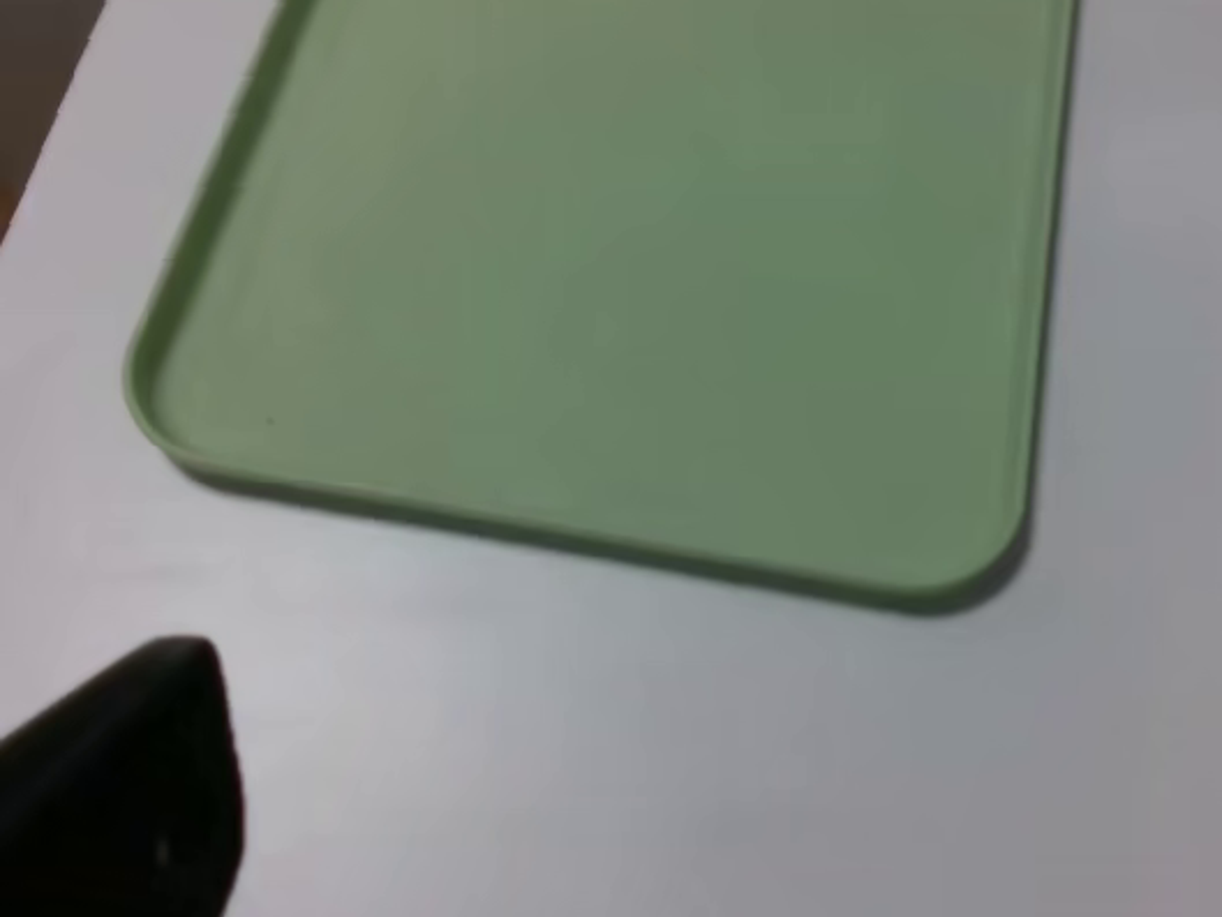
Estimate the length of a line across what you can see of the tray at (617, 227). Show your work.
Real size ≈ 26.4 cm
Edge pixels: (224, 139), (1052, 217)
Size in pixels = sqrt((1052 - 224)^2 + (217 - 139)^2) = 832 px
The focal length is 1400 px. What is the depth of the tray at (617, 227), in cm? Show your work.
Depth = focal length * real size / size in pixels = 1400 * 26.4 / 832 = 44.4 cm
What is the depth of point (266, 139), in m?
0.452
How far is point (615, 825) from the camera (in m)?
0.363
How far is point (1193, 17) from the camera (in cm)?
50.1
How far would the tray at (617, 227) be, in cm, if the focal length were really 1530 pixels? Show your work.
Depth = focal length * real size / size in pixels = 1530 * 26.4 / 832 = 48.5 cm
